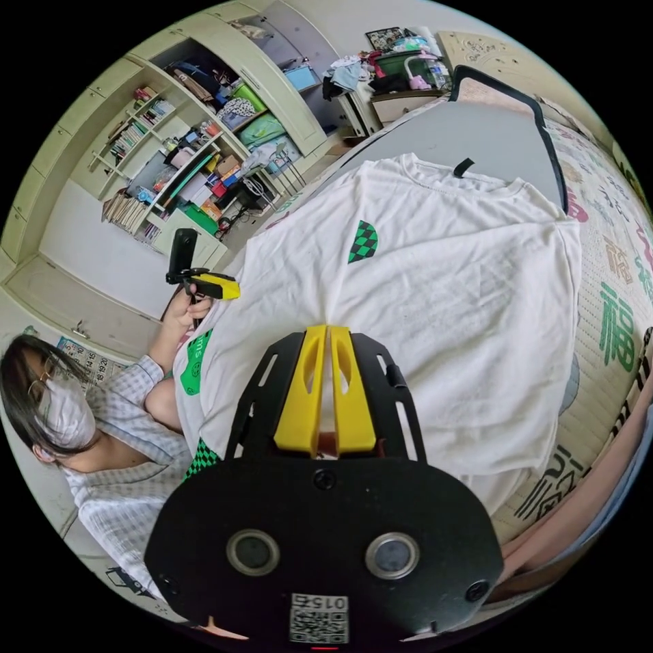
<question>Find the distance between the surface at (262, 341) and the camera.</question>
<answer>Around 256 millimeters</answer>
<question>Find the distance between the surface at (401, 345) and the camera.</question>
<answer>Around 174 millimeters</answer>
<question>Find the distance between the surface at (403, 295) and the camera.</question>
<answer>Around 193 millimeters</answer>
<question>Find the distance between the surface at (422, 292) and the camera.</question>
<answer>Around 183 millimeters</answer>
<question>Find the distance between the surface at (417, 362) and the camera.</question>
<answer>Around 161 millimeters</answer>
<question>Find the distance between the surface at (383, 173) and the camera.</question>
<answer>Around 298 millimeters</answer>
